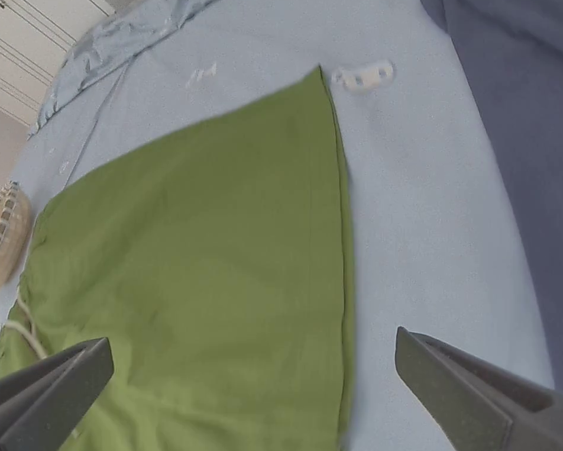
[INFO] pixel [510, 315] depth value: 4.9 inches.
[INFO] pixel [443, 322] depth value: 5.6 inches.
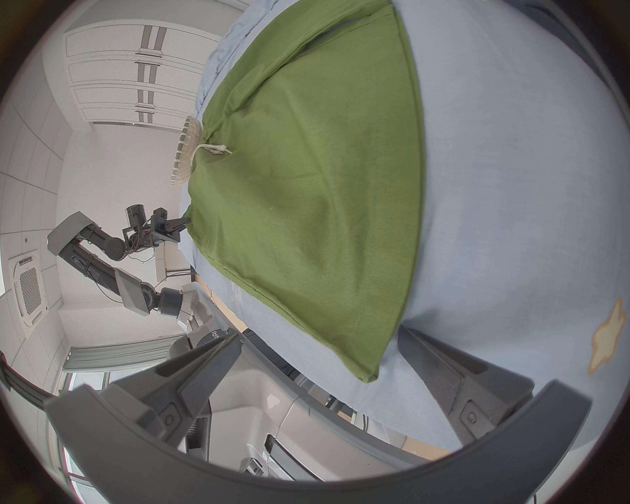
[INFO] pixel [349, 228] depth value: 3.5 inches.
[INFO] pixel [294, 350] depth value: 5.3 inches.
